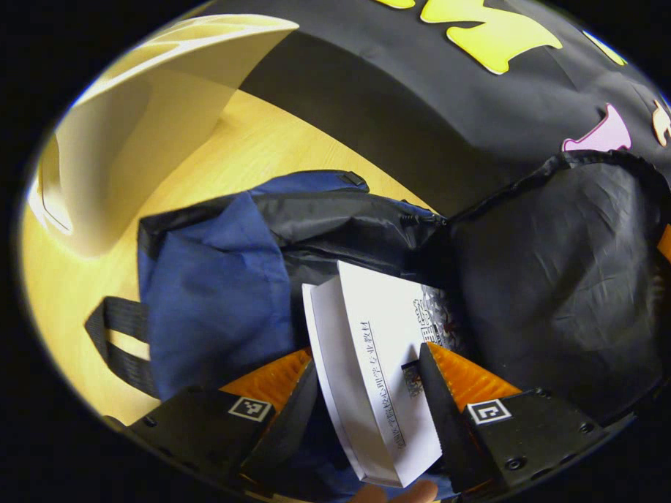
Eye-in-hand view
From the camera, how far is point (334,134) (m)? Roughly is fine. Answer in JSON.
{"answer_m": 0.40}

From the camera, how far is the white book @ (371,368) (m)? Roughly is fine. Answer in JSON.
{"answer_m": 0.10}

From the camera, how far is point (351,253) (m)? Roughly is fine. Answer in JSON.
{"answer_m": 0.20}

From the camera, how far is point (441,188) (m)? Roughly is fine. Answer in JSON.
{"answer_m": 0.45}

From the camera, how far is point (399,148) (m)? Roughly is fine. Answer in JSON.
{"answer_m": 0.40}

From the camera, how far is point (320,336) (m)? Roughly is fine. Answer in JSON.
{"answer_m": 0.12}

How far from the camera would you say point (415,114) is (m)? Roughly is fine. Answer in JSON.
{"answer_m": 0.33}

